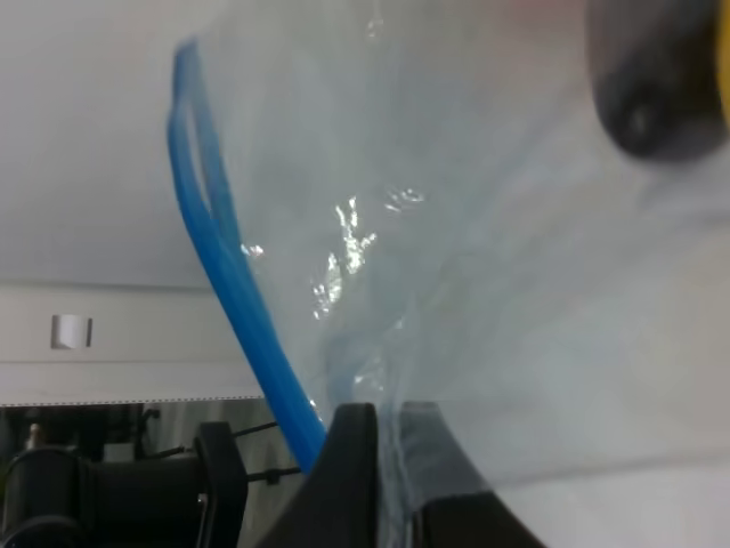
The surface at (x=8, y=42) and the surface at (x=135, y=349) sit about 1.0 metres from each other.
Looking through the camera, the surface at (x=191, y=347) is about 1.6 metres away.
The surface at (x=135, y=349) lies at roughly 1.5 metres from the camera.
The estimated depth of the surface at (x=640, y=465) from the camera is 0.1 metres.
